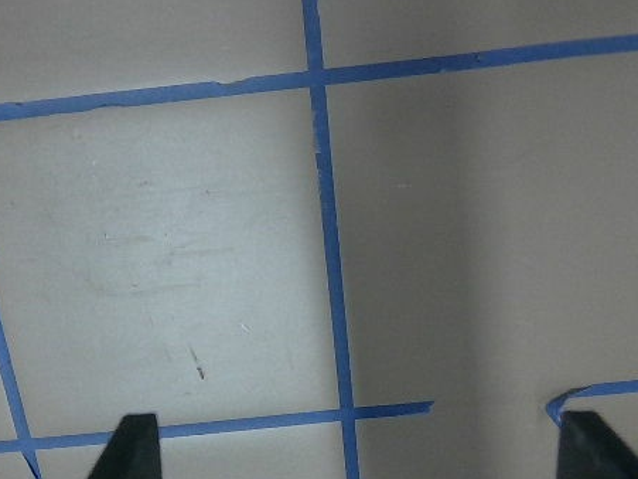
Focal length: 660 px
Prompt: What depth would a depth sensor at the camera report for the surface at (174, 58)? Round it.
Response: approx. 41 cm

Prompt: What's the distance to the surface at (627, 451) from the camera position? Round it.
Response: approx. 12 cm

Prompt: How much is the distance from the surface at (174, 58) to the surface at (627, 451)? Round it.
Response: approx. 36 cm

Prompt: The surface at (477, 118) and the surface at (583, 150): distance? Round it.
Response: approx. 7 cm

